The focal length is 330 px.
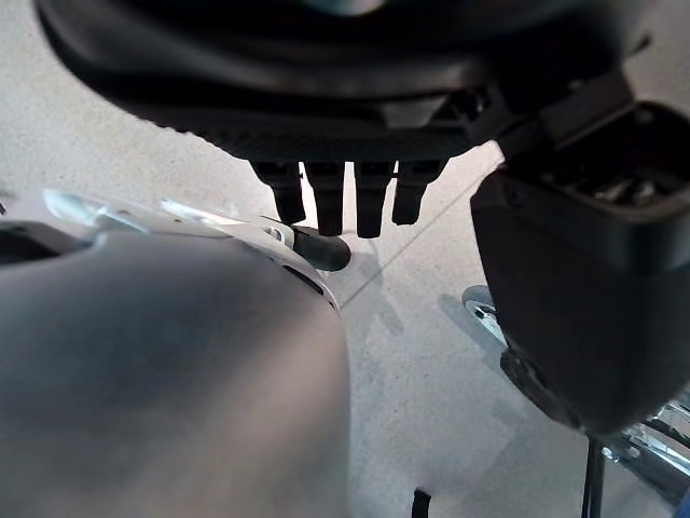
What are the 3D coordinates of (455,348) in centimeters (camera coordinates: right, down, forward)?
(18.8, 15.5, 63.3)

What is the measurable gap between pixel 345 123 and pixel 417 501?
769 millimetres

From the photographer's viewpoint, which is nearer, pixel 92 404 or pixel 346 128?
pixel 346 128

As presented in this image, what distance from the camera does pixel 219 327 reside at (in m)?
0.149

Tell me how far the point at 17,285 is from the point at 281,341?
11.7 centimetres

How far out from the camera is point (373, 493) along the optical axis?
0.637 meters

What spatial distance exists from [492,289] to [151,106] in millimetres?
76

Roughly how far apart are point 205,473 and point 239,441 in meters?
0.022

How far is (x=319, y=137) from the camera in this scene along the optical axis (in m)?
0.067

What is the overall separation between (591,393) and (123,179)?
0.825 m

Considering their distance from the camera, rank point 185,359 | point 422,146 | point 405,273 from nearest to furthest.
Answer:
1. point 422,146
2. point 185,359
3. point 405,273

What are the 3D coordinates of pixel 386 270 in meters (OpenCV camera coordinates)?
(0.051, 0.003, 0.616)

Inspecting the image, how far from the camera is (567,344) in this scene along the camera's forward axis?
0.201ft

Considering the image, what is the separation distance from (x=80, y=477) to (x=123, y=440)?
0.011m

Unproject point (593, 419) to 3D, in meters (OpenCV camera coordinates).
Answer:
(0.048, 0.031, 0.066)

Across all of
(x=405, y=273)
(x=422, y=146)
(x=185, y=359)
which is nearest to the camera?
(x=422, y=146)

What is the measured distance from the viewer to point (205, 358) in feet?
0.418

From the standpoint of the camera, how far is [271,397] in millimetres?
145

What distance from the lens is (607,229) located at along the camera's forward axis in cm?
4.5

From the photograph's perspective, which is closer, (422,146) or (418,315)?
(422,146)

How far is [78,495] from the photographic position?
0.075 meters

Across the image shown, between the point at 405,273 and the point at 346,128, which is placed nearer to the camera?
the point at 346,128

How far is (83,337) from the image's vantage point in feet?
0.487
